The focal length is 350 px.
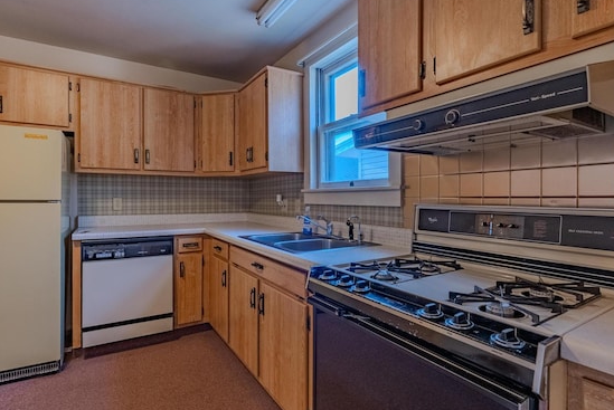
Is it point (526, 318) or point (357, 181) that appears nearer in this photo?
point (526, 318)

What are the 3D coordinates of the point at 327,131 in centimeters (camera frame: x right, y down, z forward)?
(15, -55, 257)

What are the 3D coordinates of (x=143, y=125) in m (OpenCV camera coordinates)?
(-1.39, -0.68, 3.02)

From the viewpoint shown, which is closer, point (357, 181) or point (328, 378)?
point (328, 378)

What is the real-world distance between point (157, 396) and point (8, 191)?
1.54 metres

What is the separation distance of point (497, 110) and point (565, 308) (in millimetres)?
551

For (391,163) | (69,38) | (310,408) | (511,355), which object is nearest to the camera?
(511,355)

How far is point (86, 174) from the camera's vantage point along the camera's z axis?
10.2ft

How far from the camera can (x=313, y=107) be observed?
2676 millimetres

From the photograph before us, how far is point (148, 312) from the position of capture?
8.98 ft

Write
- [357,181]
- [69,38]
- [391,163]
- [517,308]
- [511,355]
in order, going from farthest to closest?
[69,38], [357,181], [391,163], [517,308], [511,355]

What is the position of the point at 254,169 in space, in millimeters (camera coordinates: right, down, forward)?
(-426, -293, 2850)

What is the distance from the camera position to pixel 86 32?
2.71m

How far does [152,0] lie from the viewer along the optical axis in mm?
2268

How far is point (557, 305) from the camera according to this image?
0.86 m

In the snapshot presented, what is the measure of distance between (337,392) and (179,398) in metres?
1.20

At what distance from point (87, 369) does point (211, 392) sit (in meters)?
0.96

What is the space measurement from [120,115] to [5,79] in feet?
2.39

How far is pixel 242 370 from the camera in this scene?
232 centimetres

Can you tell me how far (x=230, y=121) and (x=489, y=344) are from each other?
2.92 meters

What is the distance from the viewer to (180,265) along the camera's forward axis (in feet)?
9.31

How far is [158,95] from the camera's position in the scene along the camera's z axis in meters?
3.07
